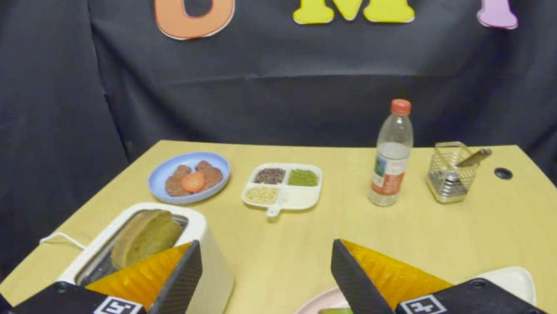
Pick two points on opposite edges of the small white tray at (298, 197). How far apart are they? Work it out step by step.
Physical size: about 16.4 cm
Edges: (242, 191), (320, 191)
Size in pixels = 320 - 242 = 78 px
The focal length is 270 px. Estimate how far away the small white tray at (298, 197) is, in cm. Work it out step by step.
Distance = focal length * physical size / size in pixels = 270 * 16.4 / 78 = 56.8 cm
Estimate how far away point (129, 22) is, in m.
0.743
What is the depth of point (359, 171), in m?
0.617
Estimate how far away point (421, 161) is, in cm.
62.0
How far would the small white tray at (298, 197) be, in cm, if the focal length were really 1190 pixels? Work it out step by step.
Distance = focal length * physical size / size in pixels = 1190 * 16.4 / 78 = 250.2 cm
